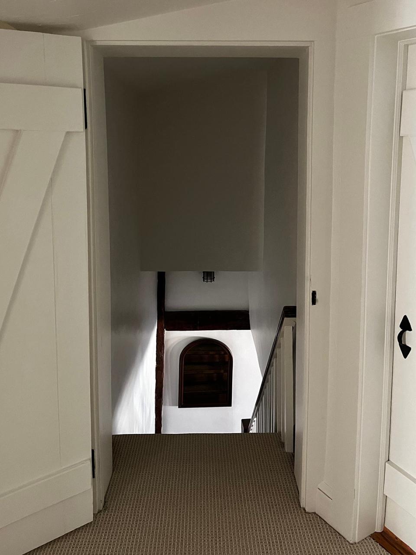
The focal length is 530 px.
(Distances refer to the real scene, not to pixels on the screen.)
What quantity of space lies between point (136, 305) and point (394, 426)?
9.99 ft

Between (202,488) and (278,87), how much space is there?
2826mm

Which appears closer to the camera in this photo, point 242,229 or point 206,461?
point 206,461

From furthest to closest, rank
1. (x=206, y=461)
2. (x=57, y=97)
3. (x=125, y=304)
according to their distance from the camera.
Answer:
(x=125, y=304)
(x=206, y=461)
(x=57, y=97)

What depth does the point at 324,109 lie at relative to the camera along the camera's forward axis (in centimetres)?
227

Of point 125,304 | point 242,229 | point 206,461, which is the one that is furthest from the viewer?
point 242,229

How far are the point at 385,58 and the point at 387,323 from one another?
40.9 inches

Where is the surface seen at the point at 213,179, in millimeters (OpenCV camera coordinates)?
(50, -898, 4863)

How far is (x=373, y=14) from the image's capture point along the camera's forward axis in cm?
199

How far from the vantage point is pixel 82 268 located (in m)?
2.27

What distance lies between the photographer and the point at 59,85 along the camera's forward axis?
2.12m

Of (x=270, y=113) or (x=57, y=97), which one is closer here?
(x=57, y=97)

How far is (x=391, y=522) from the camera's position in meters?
2.30

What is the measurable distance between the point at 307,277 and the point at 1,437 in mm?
1444

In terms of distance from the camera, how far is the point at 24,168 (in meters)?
2.04

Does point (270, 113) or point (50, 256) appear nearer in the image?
point (50, 256)

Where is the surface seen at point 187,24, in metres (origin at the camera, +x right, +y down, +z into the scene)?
(-0.08, -1.05, 2.21)

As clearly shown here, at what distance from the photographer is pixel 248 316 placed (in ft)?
23.1

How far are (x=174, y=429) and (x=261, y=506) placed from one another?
15.8 feet

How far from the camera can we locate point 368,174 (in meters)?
2.09

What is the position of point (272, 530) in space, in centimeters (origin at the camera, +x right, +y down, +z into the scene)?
(29, 113, 238)

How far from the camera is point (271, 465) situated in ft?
9.55

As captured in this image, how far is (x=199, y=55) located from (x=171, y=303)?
483 cm
